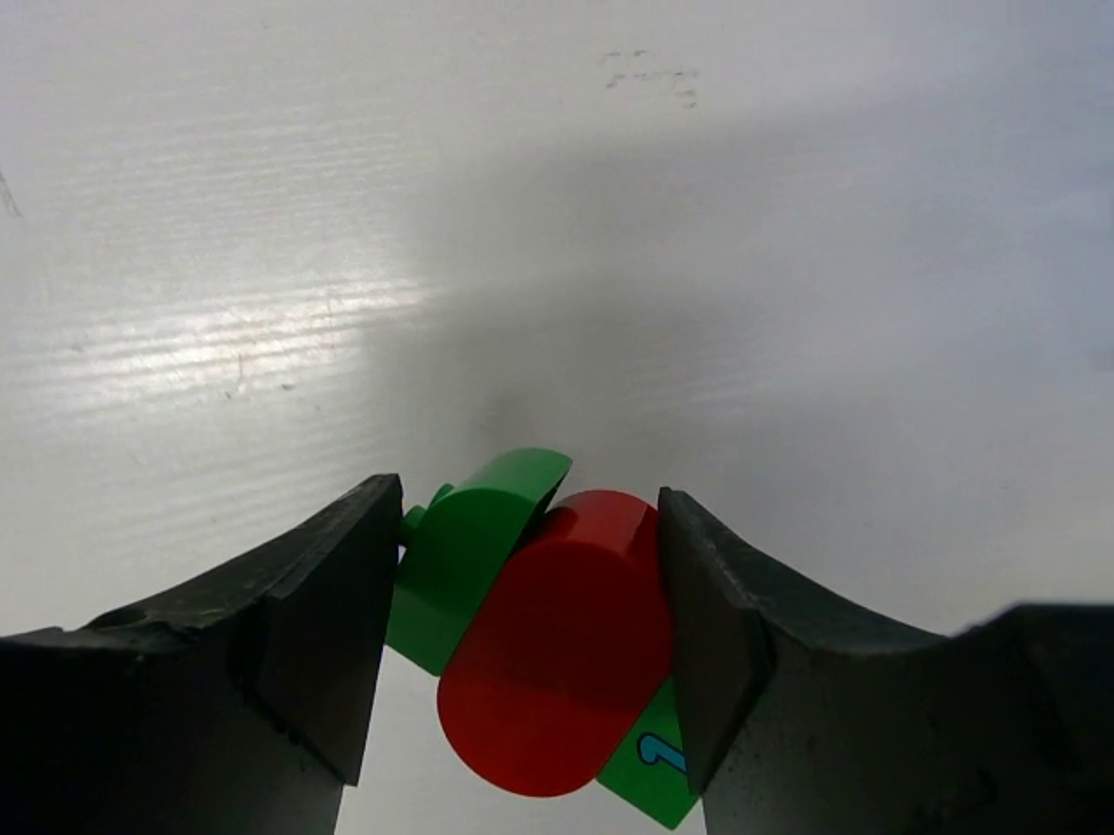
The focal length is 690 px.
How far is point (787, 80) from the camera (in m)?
0.20
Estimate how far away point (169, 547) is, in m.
0.20
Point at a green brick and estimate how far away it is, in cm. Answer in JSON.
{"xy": [644, 773], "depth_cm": 13.4}
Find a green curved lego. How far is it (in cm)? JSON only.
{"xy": [462, 538], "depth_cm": 13.2}
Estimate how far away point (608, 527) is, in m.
0.14
